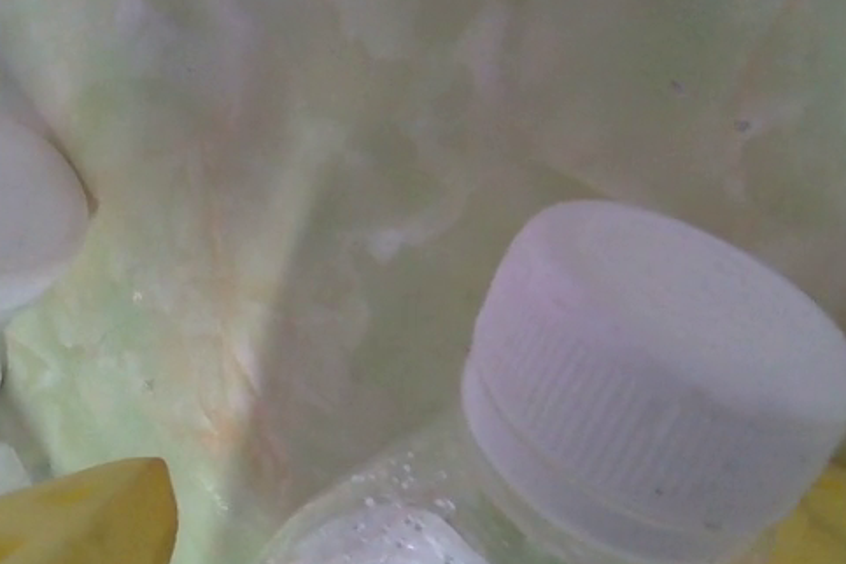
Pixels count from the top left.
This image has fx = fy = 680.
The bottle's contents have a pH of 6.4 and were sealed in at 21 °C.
If I wanted my jaws lined up with the point at (x=659, y=386), how far would I slide sideways, in cm? Count right as positive.
=> 1.5
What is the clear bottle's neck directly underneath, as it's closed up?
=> a white ridged cap
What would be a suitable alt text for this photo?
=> A close-up of a clear bottle with a white ridged cap over a mottled, pale green and pinkish surface.
Work out whether, in its camera frame, the gripper shifts up or down to point straight at the point at (x=659, y=386).
=> up
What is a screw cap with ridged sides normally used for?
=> It is used to seal a bottle so that its contents don't spill, with the ridges giving grip for twisting.
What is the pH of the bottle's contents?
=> The bottle's contents have a pH of 6.4.
